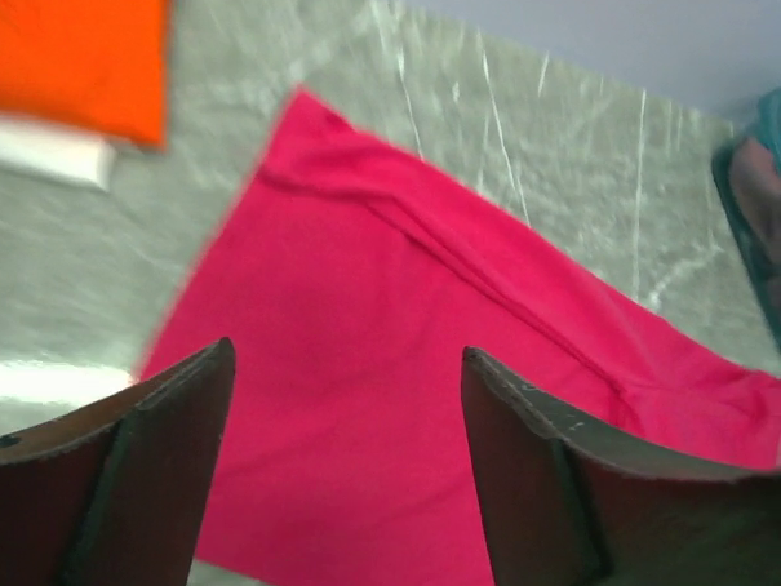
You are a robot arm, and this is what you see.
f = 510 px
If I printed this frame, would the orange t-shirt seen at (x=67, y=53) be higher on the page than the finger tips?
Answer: yes
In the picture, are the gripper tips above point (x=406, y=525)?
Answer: yes
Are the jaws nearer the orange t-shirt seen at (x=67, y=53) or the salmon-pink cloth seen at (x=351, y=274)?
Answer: the salmon-pink cloth
